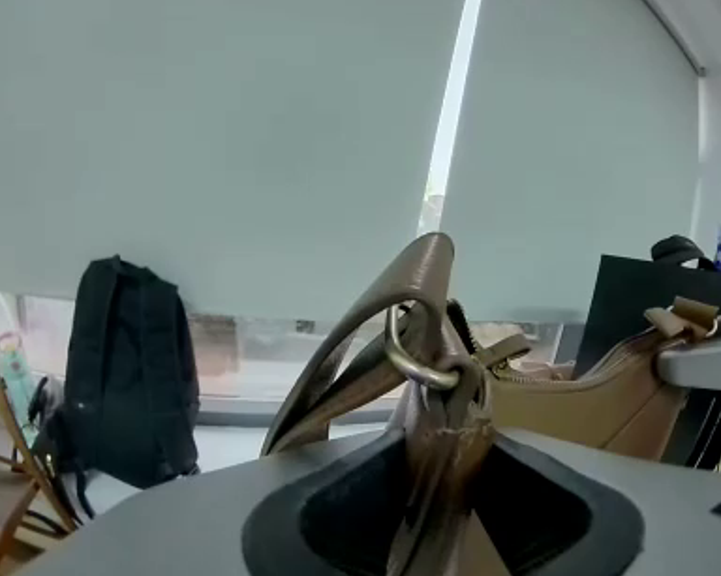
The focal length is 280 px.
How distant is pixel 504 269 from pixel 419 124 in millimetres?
476

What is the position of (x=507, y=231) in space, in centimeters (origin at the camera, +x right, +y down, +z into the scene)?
(42.4, -16.9, 74.0)

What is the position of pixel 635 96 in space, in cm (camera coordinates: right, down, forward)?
(110.9, -85.3, 69.4)

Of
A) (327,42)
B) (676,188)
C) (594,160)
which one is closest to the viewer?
(327,42)

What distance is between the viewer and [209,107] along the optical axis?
1.869 feet

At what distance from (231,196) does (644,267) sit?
942mm

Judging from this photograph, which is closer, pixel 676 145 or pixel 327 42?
pixel 327 42

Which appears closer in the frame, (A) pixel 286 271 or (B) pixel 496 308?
(A) pixel 286 271

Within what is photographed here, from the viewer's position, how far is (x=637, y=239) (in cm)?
84.1

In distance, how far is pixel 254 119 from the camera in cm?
59.5

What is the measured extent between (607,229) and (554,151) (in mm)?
406

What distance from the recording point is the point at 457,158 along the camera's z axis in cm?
67.5

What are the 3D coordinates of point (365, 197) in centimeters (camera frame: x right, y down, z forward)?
(0.7, -22.0, 68.3)

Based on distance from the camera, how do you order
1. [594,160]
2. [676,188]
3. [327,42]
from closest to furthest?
[327,42] → [594,160] → [676,188]

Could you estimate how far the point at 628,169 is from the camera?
76.3cm

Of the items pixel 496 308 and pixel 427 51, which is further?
pixel 496 308

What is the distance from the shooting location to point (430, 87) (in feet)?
2.07

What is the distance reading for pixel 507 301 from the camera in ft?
2.58

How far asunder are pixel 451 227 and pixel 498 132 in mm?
317

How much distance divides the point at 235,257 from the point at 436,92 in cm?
64.7

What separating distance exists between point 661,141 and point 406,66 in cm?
130.1

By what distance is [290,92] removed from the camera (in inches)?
23.29

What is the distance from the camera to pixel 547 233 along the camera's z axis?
76.0 cm
